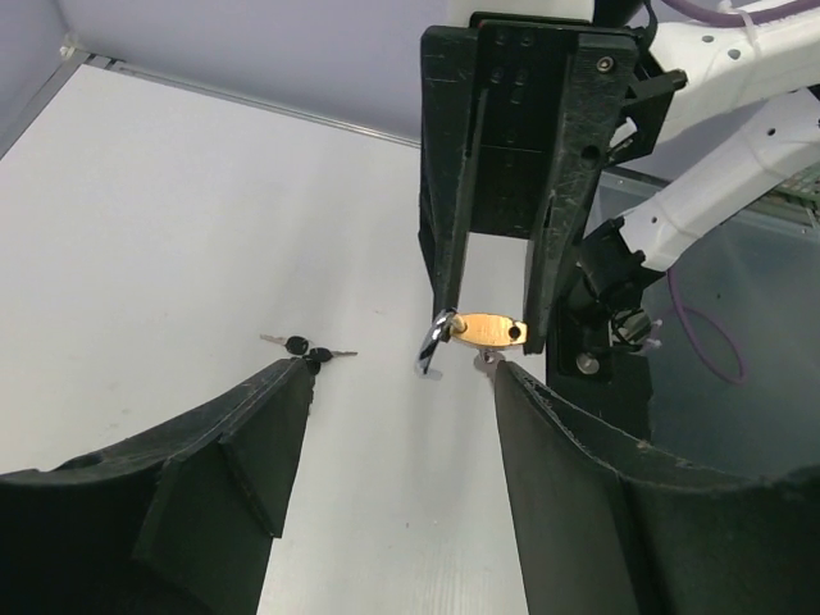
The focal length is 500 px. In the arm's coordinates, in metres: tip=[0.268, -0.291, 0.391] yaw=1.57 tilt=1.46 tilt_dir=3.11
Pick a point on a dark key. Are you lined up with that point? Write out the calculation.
Dark key: at (297, 345)
Going straight down, the gripper lands at: (331, 543)
Gap right in the picture ≈ -0.057 m
Gap up in the picture ≈ 0.199 m
Picture right, in the arm's axes = (cos(yaw), sin(yaw)) = (cos(1.57), sin(1.57)) = (0.001, 1.000)
Picture up, in the arm's axes = (-sin(yaw), cos(yaw)) = (-1.000, 0.001)
Move = gap right · picture right + gap up · picture up = -0.057 · (0.001, 1.000) + 0.199 · (-1.000, 0.001) = (-0.199, -0.057) m
Goal = tip + move = (0.268, -0.291) + (-0.199, -0.057) = (0.069, -0.348) m
Distance to move = √((-0.199)² + (-0.057)²) = 0.207 m
Lined up (within 0.02 m)? 0.207 ≥ 0.02, so no
